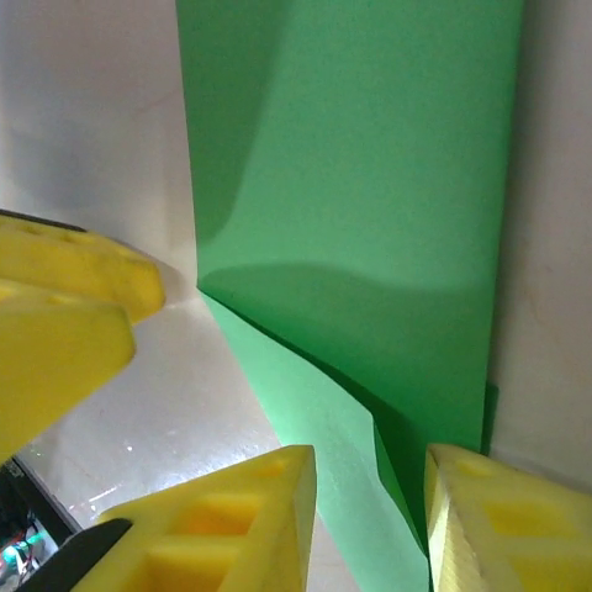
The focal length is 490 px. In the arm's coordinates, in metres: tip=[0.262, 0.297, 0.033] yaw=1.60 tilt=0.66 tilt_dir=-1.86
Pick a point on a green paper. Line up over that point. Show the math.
Green paper: pixel (337, 426)
Spot straight below the gripper: (421, 427)
Gap right in the picture: about -0.024 m
Gap up in the picture: about -0.008 m
Picture right, in the arm's axes = (cos(yaw), sin(yaw)) = (cos(1.60), sin(1.60)) = (-0.029, 1.000)
Picture up, in the arm's axes = (-sin(yaw), cos(yaw)) = (-1.000, -0.029)
Move = gap right * picture right + gap up * picture up = -0.024 * (-0.029, 1.000) + (-0.008) * (-1.000, -0.029) = (0.009, -0.024) m
Target = tip + move = (0.262, 0.297) + (0.009, -0.024) = (0.271, 0.273) m
Distance to move = sqrt(0.009^2 + (-0.024)^2) = 0.026 m
Lined up already (within 0.02 m)? 0.026 >= 0.02, so no
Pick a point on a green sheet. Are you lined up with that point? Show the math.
Green sheet: pixel (348, 122)
Spot straight below the gripper: (421, 427)
Gap right in the picture: about -0.020 m
Gap up in the picture: about 0.065 m
Picture right, in the arm's axes = (cos(yaw), sin(yaw)) = (cos(1.60), sin(1.60)) = (-0.029, 1.000)
Picture up, in the arm's axes = (-sin(yaw), cos(yaw)) = (-1.000, -0.029)
Move = gap right * picture right + gap up * picture up = -0.020 * (-0.029, 1.000) + 0.065 * (-1.000, -0.029) = (-0.064, -0.022) m
Target = tip + move = (0.262, 0.297) + (-0.064, -0.022) = (0.198, 0.275) m
Distance to move = sqrt((-0.064)^2 + (-0.022)^2) = 0.068 m
Lined up (within 0.02 m)? 0.068 >= 0.02, so no
